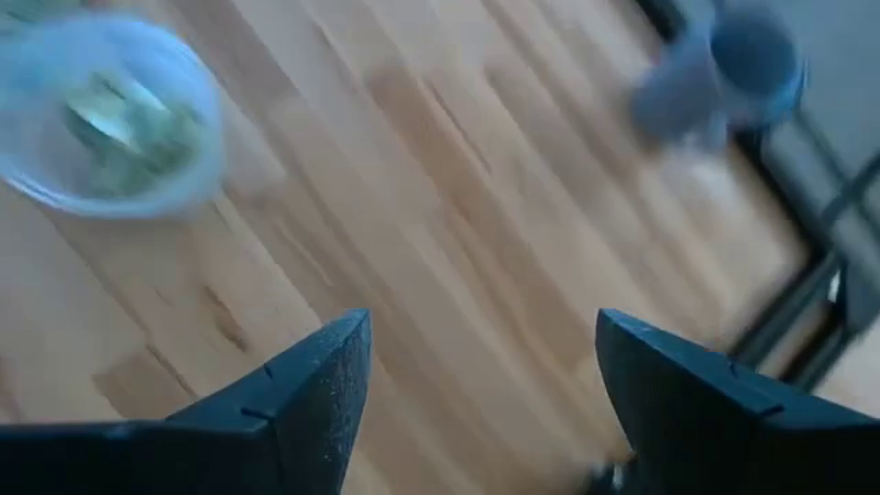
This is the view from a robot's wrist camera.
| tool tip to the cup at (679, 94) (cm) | 33.3 |
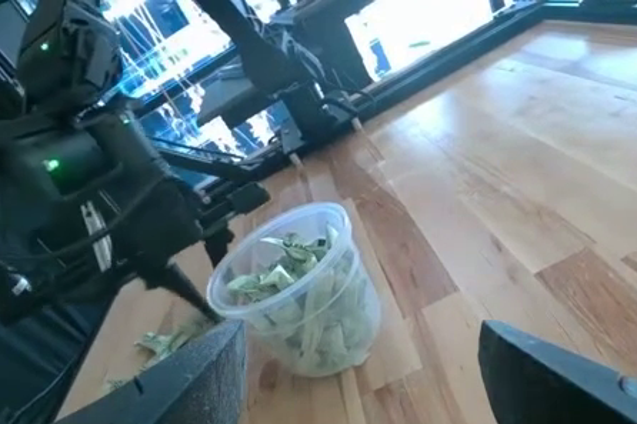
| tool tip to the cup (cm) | 15.2 |
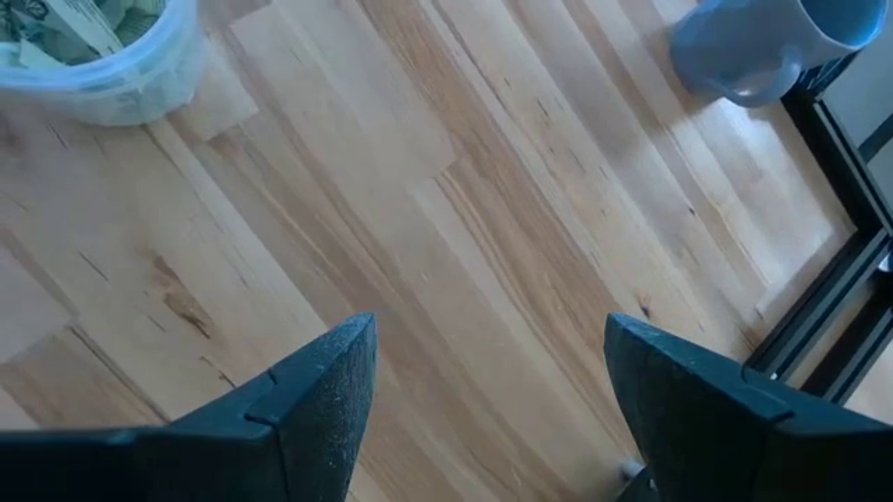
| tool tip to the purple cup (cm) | 30.1 |
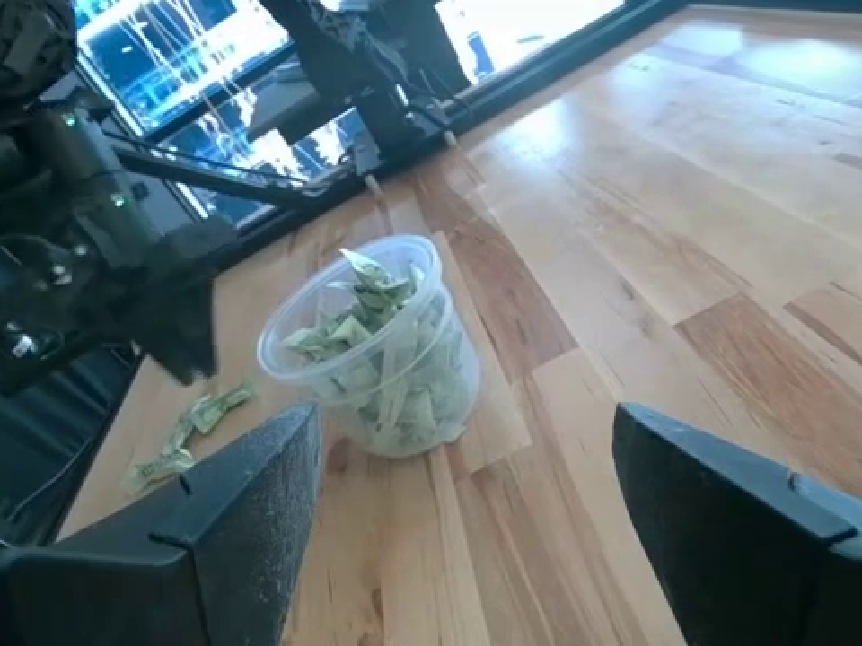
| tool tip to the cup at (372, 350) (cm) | 15.5 |
